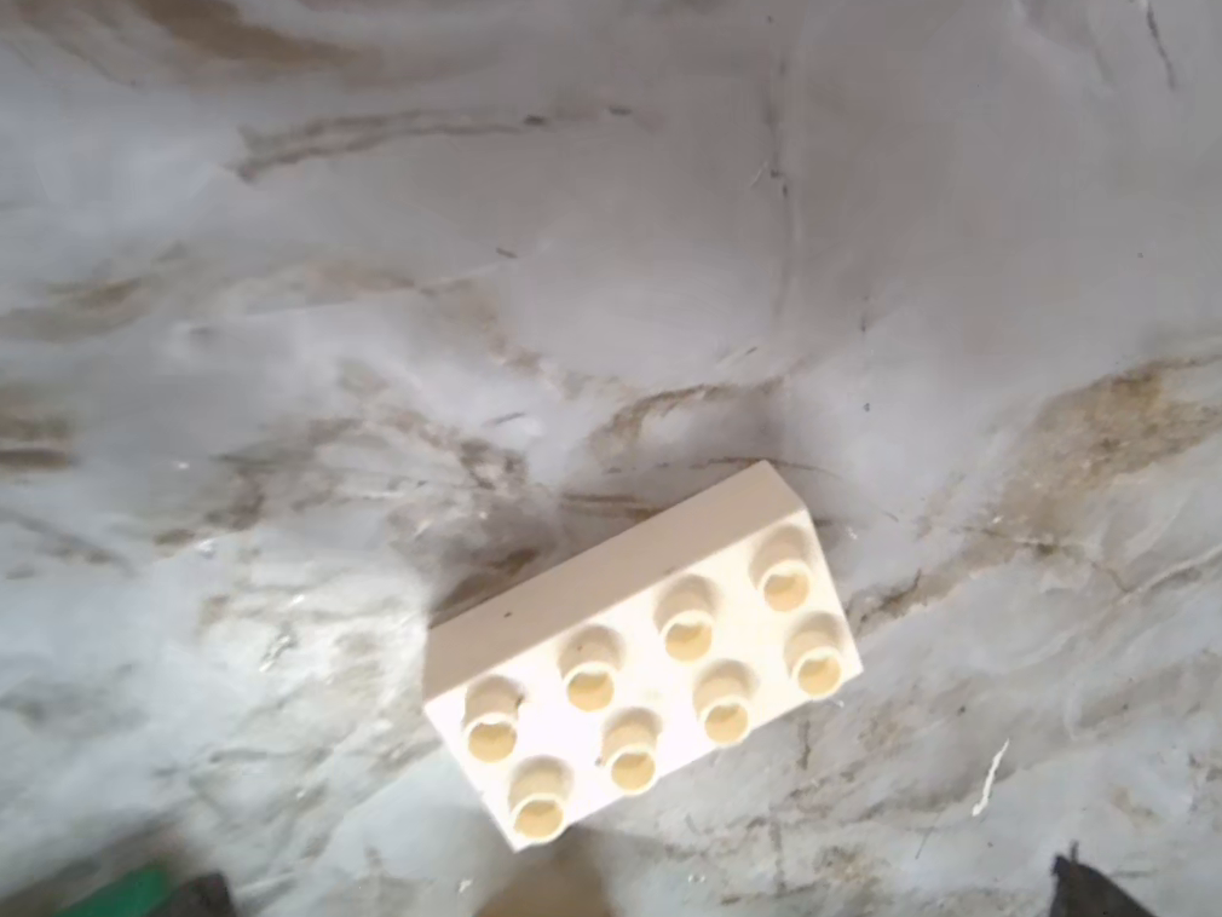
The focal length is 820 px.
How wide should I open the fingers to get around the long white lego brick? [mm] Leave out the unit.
36
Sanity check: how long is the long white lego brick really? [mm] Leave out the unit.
60
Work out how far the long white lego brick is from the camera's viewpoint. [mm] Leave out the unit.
124
